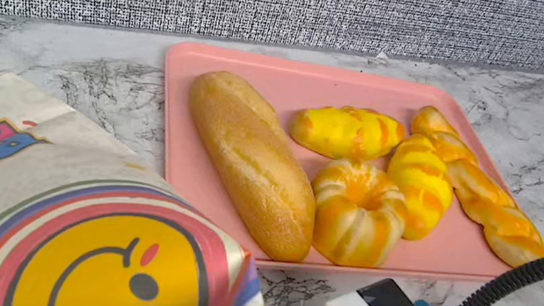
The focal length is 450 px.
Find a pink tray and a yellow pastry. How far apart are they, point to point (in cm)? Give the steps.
Pink tray: pixel (455, 255), depth ≈ 43.3 cm
Yellow pastry: pixel (360, 198), depth ≈ 40.0 cm
Difference in the image plane ≈ 11.4 cm
Depth difference = 43.3 − 40.0 = 3.3 cm
Straight-line distance = √(difference in the image plane² + depth difference²) = √(11.4² + 3.3²) = 11.9 cm
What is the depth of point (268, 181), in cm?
37.2
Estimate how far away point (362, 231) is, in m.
0.371
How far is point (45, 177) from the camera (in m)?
0.163
